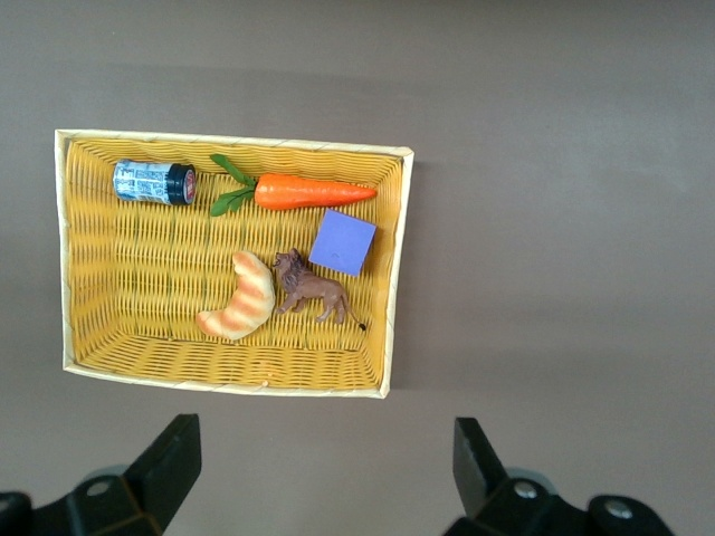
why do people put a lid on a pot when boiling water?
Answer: A lid traps heat and steam, so the water boils faster.
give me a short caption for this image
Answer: A robot gripper's view of a woven basket with a few toys and small items on a grey surface.
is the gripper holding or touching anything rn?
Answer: No, nothing
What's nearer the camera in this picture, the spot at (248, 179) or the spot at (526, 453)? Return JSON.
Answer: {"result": "spot at (248, 179)"}
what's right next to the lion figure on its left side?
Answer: A curved, croissant-like piece of bread is just left of the lion.
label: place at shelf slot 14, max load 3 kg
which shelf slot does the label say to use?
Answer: The label says shelf slot 14.
